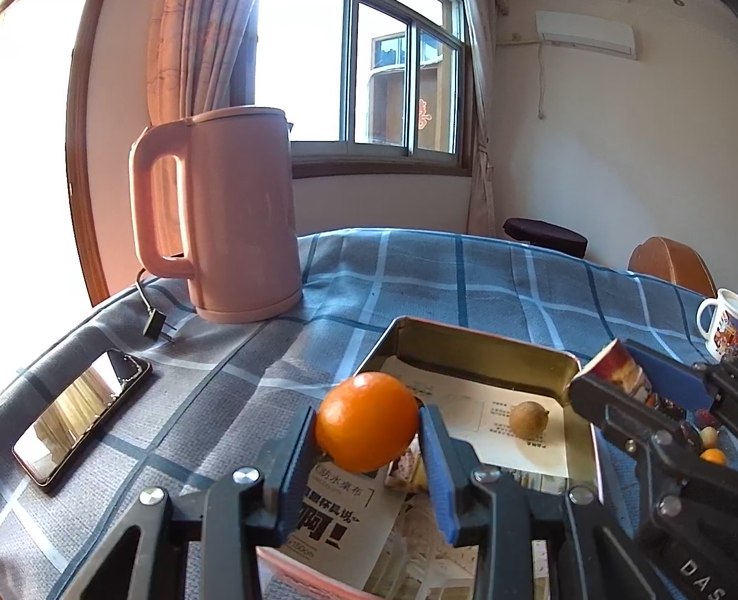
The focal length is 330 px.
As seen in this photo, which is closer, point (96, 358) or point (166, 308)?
point (96, 358)

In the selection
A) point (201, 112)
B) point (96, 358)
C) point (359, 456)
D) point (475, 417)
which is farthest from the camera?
point (201, 112)

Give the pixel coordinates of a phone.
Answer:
[83,414]

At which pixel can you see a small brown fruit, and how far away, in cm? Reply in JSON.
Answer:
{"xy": [528, 419], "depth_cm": 18.2}

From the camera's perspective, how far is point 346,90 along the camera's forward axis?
1.261 m

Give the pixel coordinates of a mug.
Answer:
[726,325]

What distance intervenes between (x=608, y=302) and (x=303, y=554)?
1.532 feet

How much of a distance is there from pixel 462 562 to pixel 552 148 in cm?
265.8

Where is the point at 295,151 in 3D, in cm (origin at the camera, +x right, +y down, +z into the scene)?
(-29.0, -60.2, 118.3)

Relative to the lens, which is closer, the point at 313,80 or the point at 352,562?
the point at 352,562

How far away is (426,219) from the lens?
1.930m

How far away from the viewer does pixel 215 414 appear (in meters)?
0.197

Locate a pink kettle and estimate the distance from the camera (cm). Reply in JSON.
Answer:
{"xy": [223, 212], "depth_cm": 29.1}

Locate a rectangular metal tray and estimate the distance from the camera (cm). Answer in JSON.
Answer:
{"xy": [475, 343], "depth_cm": 23.7}

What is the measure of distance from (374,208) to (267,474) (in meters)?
1.555

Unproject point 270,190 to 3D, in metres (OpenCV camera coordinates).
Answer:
(-0.102, -0.117, 0.315)

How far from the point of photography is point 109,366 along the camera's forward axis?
0.743ft

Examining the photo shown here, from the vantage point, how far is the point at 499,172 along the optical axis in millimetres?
2340

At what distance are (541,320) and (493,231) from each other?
2.229m

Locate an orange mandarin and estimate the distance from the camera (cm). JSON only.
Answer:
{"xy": [365, 421], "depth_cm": 10.0}

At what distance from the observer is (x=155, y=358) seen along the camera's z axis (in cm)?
25.8

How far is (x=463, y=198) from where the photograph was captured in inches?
87.85

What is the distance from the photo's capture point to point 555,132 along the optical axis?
192.2 centimetres
